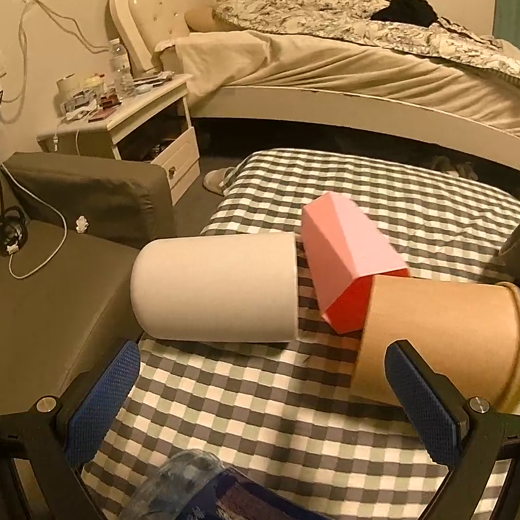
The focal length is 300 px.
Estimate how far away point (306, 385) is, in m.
0.182
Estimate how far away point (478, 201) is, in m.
0.298
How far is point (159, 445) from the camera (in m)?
0.156
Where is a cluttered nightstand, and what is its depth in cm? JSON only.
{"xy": [137, 118], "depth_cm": 79.7}
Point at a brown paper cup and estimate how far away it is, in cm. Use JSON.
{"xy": [443, 342], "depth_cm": 11.8}
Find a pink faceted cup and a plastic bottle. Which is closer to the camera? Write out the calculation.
Pink faceted cup: at (346, 259), depth ≈ 17.6 cm
Plastic bottle: at (176, 507), depth ≈ 8.4 cm
Compare the depths: 8.4 < 17.6
Closer to the camera: plastic bottle
